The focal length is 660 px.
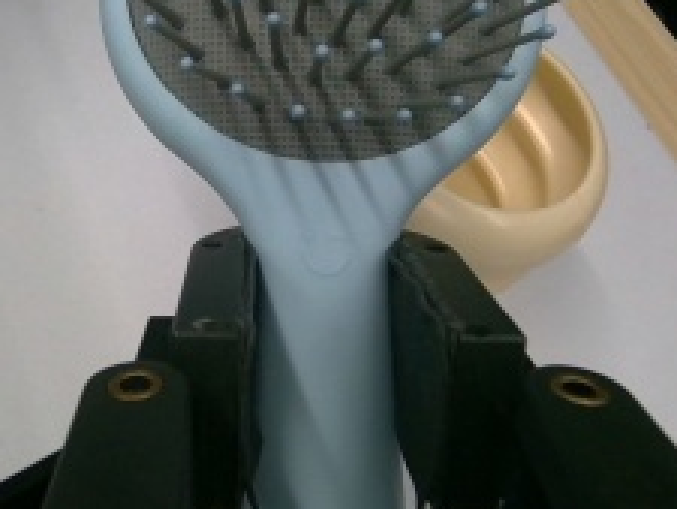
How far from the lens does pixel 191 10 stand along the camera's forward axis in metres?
0.086

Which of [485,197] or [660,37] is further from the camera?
[660,37]

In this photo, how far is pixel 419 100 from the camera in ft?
0.297

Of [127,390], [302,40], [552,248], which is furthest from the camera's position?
[552,248]

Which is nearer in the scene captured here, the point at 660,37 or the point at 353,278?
the point at 353,278

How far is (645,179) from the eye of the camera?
376mm

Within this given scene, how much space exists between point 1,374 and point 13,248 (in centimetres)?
5.2

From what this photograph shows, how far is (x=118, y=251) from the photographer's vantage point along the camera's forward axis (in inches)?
10.49

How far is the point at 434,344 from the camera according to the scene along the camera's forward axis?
0.251 ft

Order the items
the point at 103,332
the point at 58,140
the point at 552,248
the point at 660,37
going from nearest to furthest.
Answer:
the point at 552,248, the point at 103,332, the point at 58,140, the point at 660,37

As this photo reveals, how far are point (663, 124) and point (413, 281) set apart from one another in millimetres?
396

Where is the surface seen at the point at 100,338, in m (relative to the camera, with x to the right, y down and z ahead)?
(-0.094, 0.034, 0.250)

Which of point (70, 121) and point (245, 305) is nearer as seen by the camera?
point (245, 305)

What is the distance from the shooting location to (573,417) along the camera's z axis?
0.222 ft

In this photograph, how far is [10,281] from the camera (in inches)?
9.73

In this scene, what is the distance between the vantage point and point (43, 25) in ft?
0.974

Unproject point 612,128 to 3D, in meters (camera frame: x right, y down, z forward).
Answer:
(0.150, -0.071, 0.384)

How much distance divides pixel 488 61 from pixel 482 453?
0.052 meters

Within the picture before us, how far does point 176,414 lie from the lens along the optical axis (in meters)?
0.062

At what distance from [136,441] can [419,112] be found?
0.187 ft

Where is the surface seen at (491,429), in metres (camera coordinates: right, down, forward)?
(0.016, 0.019, 0.075)

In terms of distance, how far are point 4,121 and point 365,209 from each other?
0.793 ft
